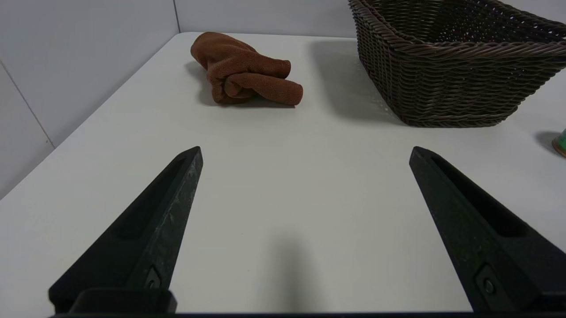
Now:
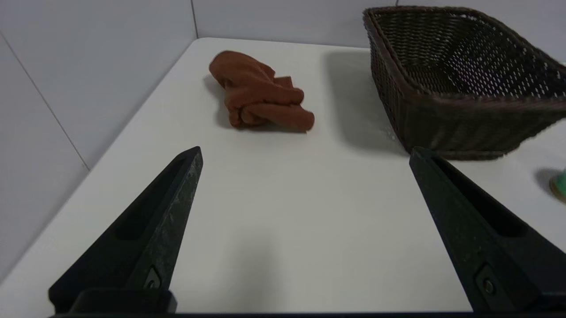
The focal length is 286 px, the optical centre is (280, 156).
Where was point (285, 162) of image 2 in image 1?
[273, 134]
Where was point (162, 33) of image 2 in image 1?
[141, 19]
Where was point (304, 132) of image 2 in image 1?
[293, 107]
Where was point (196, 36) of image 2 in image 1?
[178, 31]
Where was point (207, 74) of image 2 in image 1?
[189, 60]
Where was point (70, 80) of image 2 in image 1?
[31, 44]
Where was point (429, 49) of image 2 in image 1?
[415, 31]
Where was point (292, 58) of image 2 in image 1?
[277, 46]
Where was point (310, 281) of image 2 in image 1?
[306, 246]
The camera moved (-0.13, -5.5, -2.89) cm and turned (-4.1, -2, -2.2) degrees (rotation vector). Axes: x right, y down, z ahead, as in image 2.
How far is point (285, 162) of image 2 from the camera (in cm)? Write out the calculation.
Match in image 1: (273, 134)
Lens distortion: small
Corrected for the turn = (273, 134) rotated by (4.1, 2, 2.2) degrees = (284, 113)
Disparity in y = 113 - 162 = -49 px
Pixels from centre = 113 - 156 = -43 px
Depth = (focal length * move down - pixels from centre * move ahead) / disparity = (286 * (-5.5) - (-43) * (-2.89)) / (-49) = (-1573 - 124.27) / (-49) = -1697.27 / (-49) = 34.6 cm
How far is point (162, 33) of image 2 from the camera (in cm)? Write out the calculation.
Match in image 1: (141, 19)
Lens distortion: small
Corrected for the turn = (141, 19) rotated by (4.1, 2, 2.2) degrees = (154, -10)
Disparity in y = -10 - 33 = -43 px
Pixels from centre = -10 - 156 = -166 px
Depth = (focal length * move down - pixels from centre * move ahead) / disparity = (286 * (-5.5) - (-166) * (-2.89)) / (-43) = (-1573 - 479.74) / (-43) = -2052.74 / (-43) = 47.7 cm
